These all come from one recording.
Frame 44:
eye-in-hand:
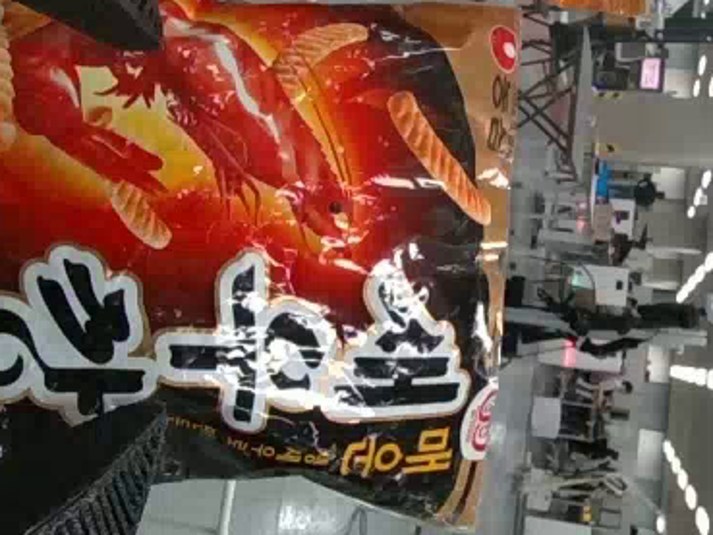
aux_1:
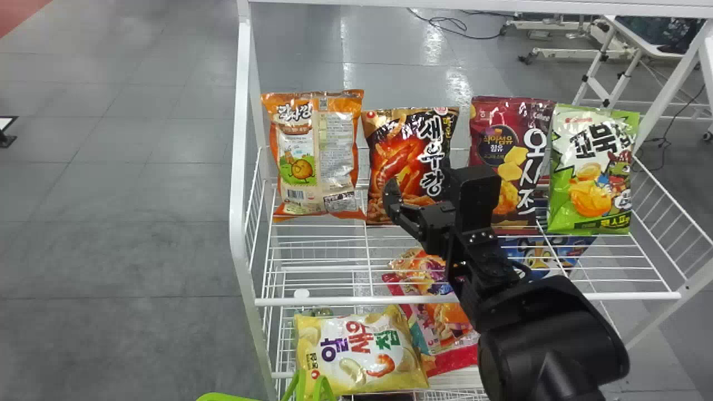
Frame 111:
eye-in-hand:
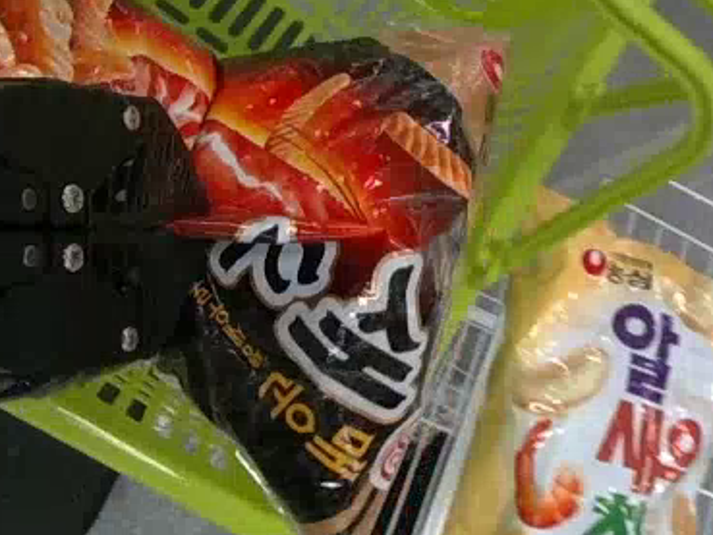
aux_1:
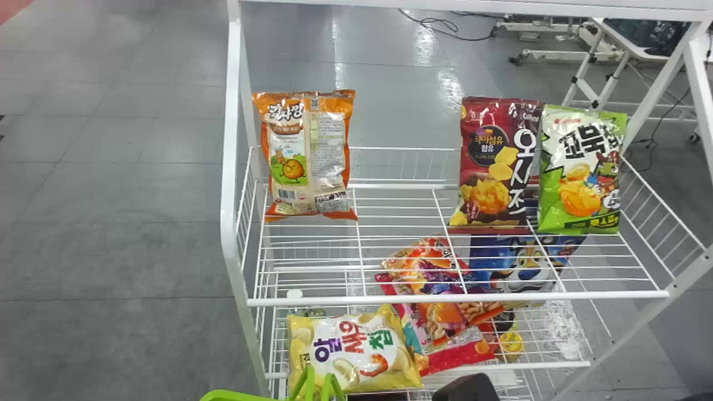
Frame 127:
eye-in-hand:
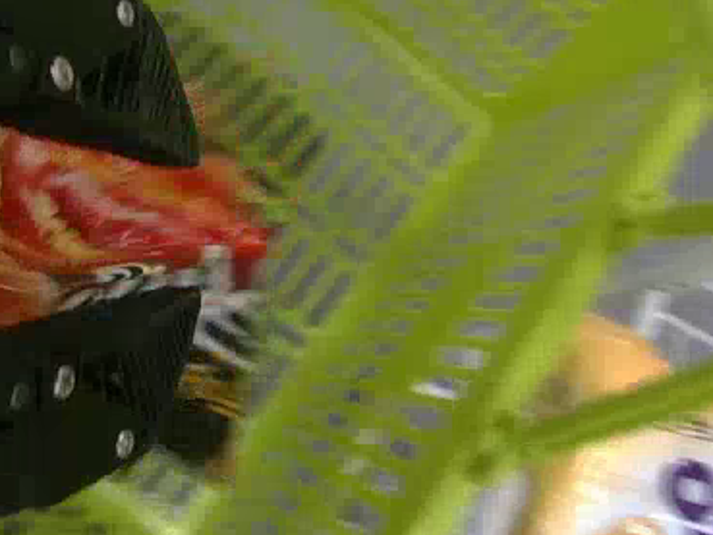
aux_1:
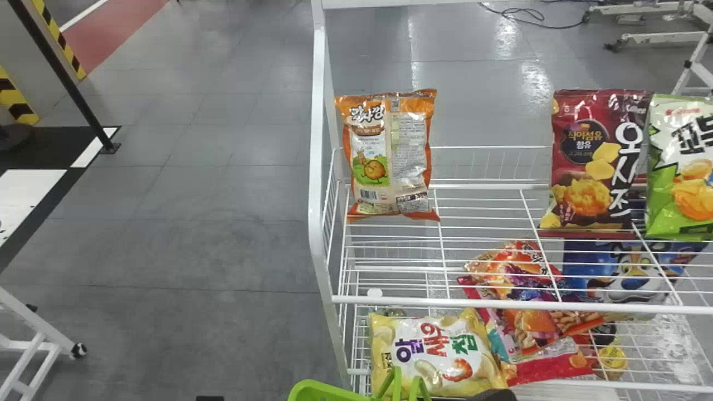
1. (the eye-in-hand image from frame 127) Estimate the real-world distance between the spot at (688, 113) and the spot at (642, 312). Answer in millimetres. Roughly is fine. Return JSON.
{"estimate_mm": 196}
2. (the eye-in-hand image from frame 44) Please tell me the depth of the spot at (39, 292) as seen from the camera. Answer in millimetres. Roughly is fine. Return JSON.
{"estimate_mm": 194}
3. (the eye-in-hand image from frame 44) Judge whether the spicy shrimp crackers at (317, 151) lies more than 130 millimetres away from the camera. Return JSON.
{"estimate": true}
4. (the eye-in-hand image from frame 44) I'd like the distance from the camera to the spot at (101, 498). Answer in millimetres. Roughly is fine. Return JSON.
{"estimate_mm": 132}
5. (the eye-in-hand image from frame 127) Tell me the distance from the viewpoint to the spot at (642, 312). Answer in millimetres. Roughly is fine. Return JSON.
{"estimate_mm": 421}
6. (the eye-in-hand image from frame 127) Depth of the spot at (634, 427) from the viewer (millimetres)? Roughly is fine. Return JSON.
{"estimate_mm": 163}
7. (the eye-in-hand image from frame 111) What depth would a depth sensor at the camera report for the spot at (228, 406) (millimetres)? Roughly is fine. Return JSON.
{"estimate_mm": 189}
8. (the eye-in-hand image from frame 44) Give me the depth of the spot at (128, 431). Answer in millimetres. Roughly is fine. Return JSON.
{"estimate_mm": 148}
